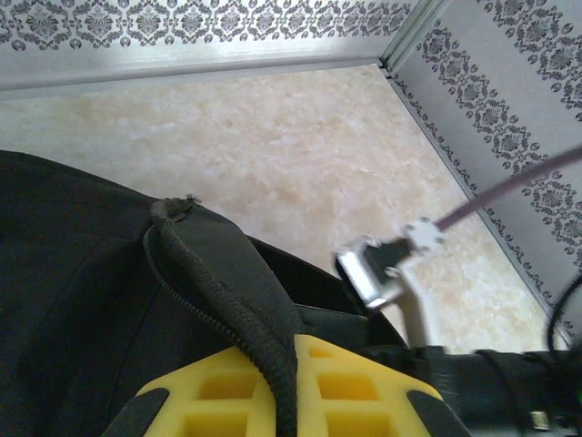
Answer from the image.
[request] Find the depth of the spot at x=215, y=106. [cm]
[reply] 53.1 centimeters
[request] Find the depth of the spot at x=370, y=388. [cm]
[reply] 6.8 centimeters
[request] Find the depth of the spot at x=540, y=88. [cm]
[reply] 57.5 centimeters
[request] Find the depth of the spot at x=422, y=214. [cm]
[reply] 58.4 centimeters
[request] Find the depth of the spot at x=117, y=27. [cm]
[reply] 45.0 centimeters
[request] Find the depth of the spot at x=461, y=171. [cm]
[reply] 73.3 centimeters
